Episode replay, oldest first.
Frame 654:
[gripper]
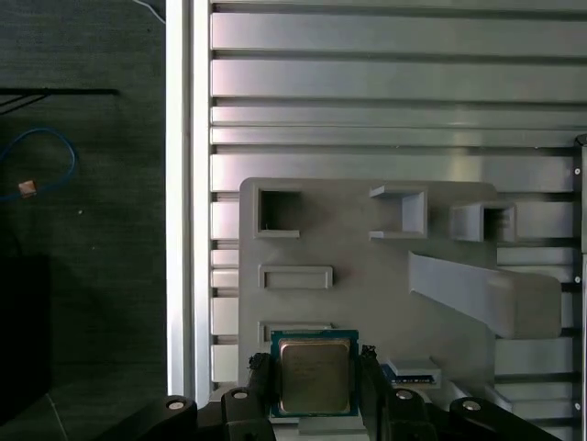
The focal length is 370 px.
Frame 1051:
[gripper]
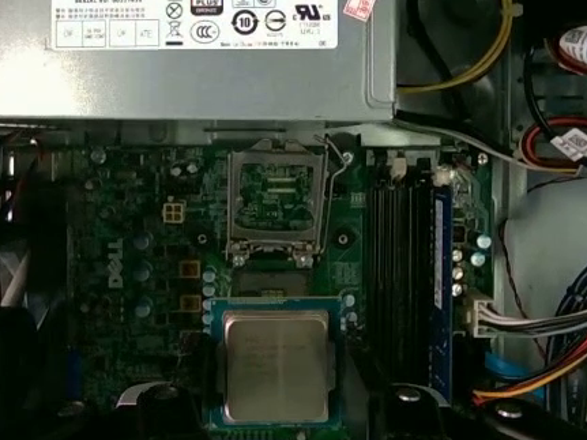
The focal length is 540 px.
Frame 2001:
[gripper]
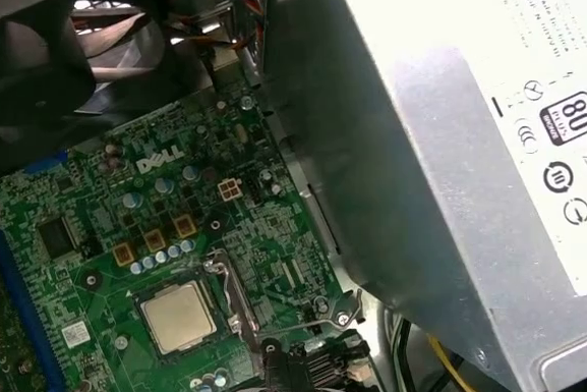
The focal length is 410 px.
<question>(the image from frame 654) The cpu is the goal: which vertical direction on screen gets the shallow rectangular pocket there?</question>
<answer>down</answer>
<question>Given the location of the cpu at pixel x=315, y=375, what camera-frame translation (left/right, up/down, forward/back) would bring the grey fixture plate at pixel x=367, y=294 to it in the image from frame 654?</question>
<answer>left by 5.3cm; down by 0.5cm; back by 15.1cm</answer>
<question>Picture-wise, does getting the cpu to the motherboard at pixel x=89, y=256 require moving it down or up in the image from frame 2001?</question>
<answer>up</answer>
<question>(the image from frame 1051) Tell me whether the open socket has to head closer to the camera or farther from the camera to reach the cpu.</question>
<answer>closer</answer>
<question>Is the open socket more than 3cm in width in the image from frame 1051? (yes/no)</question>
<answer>yes</answer>
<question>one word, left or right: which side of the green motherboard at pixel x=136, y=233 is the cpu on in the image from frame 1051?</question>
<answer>right</answer>
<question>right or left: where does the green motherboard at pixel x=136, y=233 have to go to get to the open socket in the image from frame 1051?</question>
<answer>right</answer>
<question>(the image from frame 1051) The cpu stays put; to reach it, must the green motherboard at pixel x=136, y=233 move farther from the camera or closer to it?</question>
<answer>closer</answer>
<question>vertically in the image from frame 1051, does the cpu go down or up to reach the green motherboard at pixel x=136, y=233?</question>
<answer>up</answer>
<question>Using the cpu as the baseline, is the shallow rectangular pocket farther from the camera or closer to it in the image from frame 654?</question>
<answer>farther</answer>
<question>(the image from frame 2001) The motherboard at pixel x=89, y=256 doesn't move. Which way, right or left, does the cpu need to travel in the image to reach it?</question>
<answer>left</answer>
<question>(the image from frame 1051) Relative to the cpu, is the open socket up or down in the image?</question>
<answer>up</answer>
